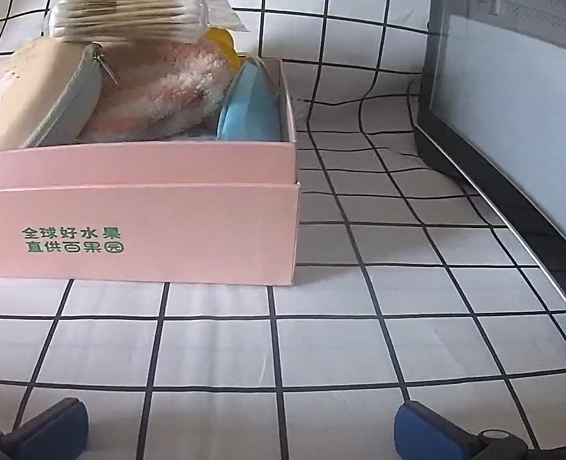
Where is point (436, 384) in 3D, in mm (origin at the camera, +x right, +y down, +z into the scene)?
(57, 55, 159)

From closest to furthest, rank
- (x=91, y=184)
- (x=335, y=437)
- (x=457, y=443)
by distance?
(x=457, y=443)
(x=335, y=437)
(x=91, y=184)

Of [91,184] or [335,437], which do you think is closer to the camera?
[335,437]

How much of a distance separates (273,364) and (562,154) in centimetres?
16.3

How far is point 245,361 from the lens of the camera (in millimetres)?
163

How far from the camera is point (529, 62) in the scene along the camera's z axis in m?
0.214

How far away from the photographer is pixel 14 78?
185 millimetres

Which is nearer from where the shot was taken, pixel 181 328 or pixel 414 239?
pixel 181 328

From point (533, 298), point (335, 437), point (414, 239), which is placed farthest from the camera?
point (414, 239)

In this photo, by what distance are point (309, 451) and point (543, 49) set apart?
8.49 inches

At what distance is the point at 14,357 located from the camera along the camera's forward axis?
15.5 centimetres

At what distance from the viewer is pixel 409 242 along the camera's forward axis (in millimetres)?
244

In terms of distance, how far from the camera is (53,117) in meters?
0.178

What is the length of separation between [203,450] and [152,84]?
160mm

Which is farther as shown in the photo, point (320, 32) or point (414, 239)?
point (320, 32)

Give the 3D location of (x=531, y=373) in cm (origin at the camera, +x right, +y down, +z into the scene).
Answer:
(10.2, 5.4, 16.5)

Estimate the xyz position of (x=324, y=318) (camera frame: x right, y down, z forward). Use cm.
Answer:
(1.7, 3.5, 18.7)

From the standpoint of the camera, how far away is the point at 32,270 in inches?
7.64

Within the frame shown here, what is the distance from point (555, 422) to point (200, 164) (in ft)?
0.545

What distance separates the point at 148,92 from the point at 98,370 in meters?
0.126

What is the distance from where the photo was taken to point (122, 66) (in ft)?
0.663

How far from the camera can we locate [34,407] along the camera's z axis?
0.136m

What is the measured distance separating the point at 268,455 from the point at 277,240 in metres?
0.088
